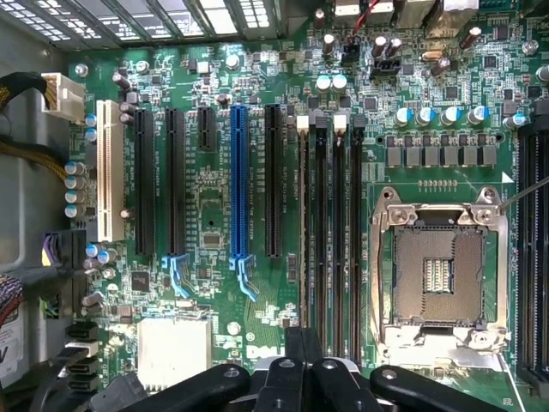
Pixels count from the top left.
**Question:** Depth reading at the empty CPU socket?
Options: 11.8 inches | 7.8 inches
**Answer:** 7.8 inches

**Question:** Looking at the empty CPU socket, how wide is it?
Options: 1.3 inches | 1.9 inches
**Answer:** 1.9 inches

